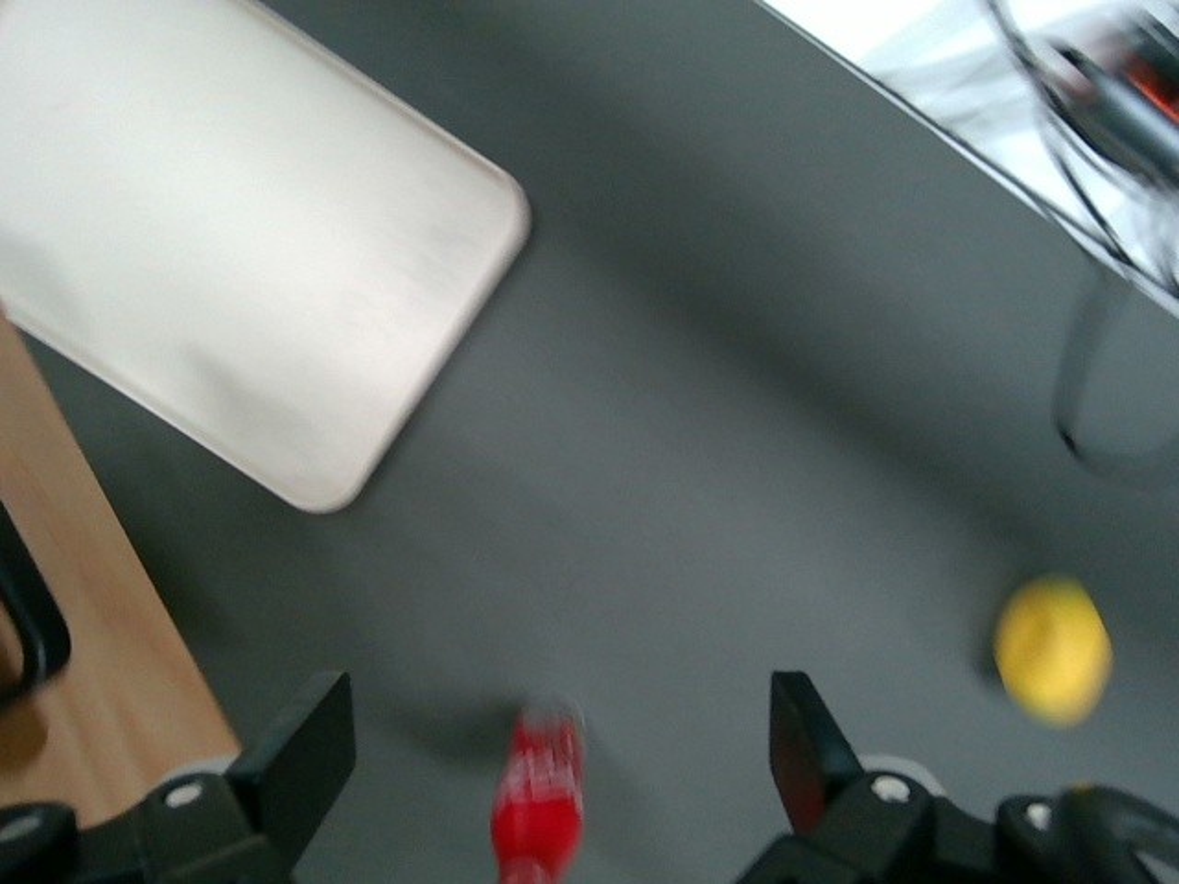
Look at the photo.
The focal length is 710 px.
Prompt: how long the yellow lemon at (1054, 654) is? Use a full sentence.
Response: The object referred to as the yellow lemon at (1054, 654) is roughly 0.108 m long.

Prompt: What's the distance to the red bottle at (538, 796) from the camera position? Tell me briefly.
Response: The depth of the red bottle at (538, 796) is 0.408 m.

Prompt: Say which is more distant from the camera: the black handle at (39, 625) or the yellow lemon at (1054, 654). Use a full sentence.
Response: As for the black handle at (39, 625) and the yellow lemon at (1054, 654), the farther away is the yellow lemon.

Prompt: how far between the yellow lemon at (1054, 654) and the black handle at (39, 625)
Use a full sentence.
Response: As the crow flies, the yellow lemon at (1054, 654) to the black handle at (39, 625) is 0.546 m.

